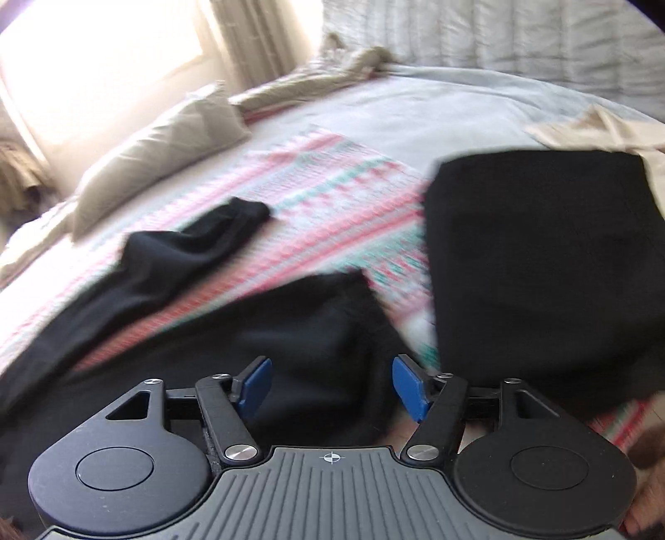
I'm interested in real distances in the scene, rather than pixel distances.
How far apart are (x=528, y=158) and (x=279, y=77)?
2446 mm

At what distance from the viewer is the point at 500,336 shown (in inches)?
5.86

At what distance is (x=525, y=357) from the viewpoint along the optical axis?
133mm

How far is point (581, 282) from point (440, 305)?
0.10m

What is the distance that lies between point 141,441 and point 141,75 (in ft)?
8.93

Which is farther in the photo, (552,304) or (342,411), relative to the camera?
(342,411)

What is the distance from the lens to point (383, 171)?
411 mm

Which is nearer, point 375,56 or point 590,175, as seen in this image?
point 590,175

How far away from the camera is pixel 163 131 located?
28.38 inches

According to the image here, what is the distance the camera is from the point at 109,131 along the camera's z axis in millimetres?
1687

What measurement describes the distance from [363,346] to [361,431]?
59 mm

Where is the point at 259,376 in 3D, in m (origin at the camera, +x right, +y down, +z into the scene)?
(-0.028, 0.033, 0.110)

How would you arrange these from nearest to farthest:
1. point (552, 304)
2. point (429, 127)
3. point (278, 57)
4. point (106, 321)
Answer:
point (552, 304), point (106, 321), point (429, 127), point (278, 57)

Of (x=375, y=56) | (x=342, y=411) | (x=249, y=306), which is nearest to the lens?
(x=342, y=411)

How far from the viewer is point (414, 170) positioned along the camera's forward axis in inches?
15.46

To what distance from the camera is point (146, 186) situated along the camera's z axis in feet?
2.40

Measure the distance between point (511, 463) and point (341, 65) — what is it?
4.376 feet

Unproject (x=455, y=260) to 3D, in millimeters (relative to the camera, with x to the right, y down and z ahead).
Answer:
(81, -19, 198)

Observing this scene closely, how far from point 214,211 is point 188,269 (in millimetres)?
136

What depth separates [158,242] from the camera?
0.37 m

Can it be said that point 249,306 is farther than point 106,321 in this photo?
No

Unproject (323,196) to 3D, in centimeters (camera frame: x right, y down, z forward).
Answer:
(-1.7, -12.4, 40.2)

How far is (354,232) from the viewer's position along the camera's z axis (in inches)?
12.88
